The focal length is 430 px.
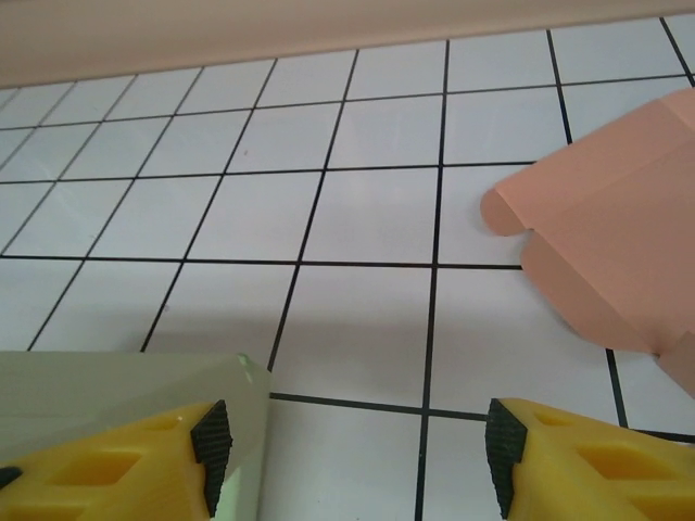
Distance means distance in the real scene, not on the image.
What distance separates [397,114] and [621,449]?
0.375m

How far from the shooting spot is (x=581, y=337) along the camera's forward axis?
0.247 m

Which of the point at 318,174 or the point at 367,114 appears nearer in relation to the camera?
the point at 318,174

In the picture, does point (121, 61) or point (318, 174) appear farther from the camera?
point (121, 61)

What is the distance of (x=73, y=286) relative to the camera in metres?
0.356

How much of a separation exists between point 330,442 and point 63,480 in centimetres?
19.4

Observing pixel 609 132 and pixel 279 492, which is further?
pixel 609 132

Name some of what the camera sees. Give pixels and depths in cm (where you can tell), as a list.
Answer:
- pink blank (619, 240): 27.0 cm
- green paper box (121, 380)

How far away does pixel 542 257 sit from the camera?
0.274 meters

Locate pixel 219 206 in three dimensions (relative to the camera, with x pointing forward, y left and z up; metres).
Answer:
(0.376, 0.112, 0.051)

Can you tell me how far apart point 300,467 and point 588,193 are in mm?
255

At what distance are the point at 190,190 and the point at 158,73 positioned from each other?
258mm

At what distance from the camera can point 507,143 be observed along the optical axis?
351 mm

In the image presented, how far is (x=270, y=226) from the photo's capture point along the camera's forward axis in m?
0.349

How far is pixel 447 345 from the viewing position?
0.260m

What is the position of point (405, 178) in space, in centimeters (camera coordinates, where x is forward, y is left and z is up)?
(35.0, -4.8, 7.1)

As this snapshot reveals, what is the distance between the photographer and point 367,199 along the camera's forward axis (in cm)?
34.6

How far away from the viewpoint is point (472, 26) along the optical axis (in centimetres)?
46.5
